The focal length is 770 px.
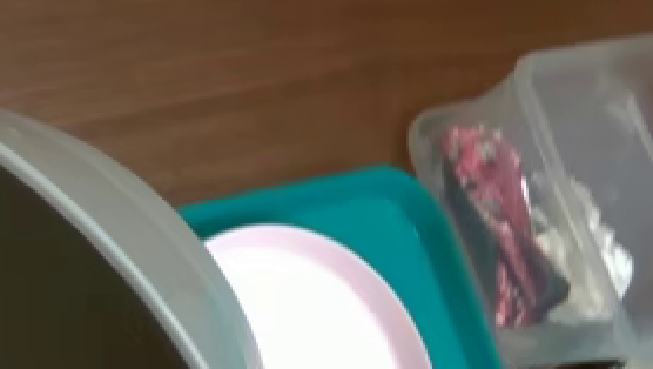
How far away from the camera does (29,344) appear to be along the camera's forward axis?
0.394 feet

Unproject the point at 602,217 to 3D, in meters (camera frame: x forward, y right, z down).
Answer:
(0.613, 0.216, 0.027)

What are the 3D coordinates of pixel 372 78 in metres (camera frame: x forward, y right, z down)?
(0.518, 0.029, -0.069)

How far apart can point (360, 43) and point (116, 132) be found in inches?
7.86

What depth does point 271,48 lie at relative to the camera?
1.551 feet

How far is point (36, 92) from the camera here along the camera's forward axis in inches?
14.53

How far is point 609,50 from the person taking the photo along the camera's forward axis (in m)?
0.501

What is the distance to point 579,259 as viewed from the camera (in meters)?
0.423

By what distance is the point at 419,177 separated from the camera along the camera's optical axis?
50.5cm

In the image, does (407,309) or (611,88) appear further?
(611,88)

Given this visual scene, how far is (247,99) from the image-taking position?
0.448 meters

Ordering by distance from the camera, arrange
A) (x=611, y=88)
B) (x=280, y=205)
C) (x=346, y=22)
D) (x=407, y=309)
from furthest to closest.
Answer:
(x=611, y=88), (x=346, y=22), (x=407, y=309), (x=280, y=205)

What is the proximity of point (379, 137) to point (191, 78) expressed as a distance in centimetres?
13.6

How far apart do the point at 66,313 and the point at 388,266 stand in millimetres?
355

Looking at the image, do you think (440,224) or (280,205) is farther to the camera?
(440,224)

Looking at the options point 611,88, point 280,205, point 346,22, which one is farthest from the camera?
point 611,88

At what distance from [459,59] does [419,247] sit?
0.554ft

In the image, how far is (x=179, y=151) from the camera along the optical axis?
407mm

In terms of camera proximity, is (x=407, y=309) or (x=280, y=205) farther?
(x=407, y=309)

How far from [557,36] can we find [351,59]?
0.823 ft

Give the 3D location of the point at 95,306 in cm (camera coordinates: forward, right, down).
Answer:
(11.9, -3.7, 1.9)

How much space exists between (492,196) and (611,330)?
4.44 inches

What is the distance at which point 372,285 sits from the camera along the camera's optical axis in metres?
0.433
